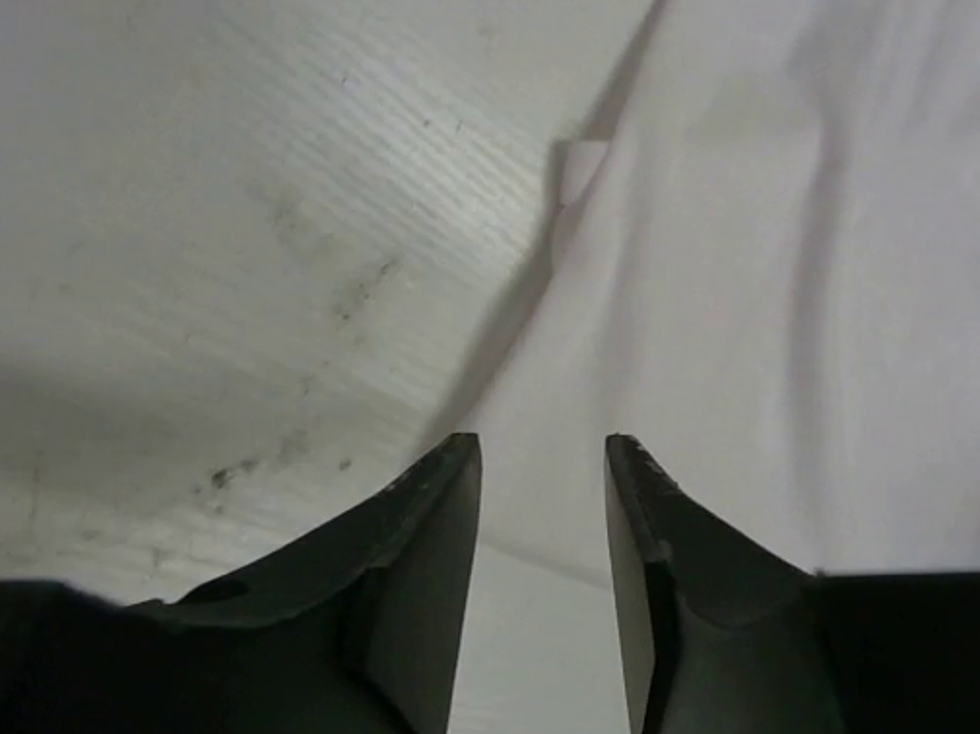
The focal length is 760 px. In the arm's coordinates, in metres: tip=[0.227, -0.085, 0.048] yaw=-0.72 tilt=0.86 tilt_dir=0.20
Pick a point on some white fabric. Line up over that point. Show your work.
White fabric: pixel (850, 245)
Going straight down, the gripper lands at: (443, 405)
Error right in the image: about 0.152 m
Error up in the image: about 0.032 m
Image right, in the arm's axes = (cos(yaw), sin(yaw)) = (cos(-0.72), sin(-0.72)) = (0.752, -0.659)
Image up, in the arm's axes = (-sin(yaw), cos(yaw)) = (0.659, 0.752)
Move = error right * image right + error up * image up = 0.152 * (0.752, -0.659) + 0.032 * (0.659, 0.752) = (0.135, -0.076) m
Target = tip + move = (0.227, -0.085) + (0.135, -0.076) = (0.362, -0.161) m
Length of the move = sqrt(0.135^2 + (-0.076)^2) = 0.155 m
Lined up to begin with (within 0.02 m)? 0.155 >= 0.02, so no
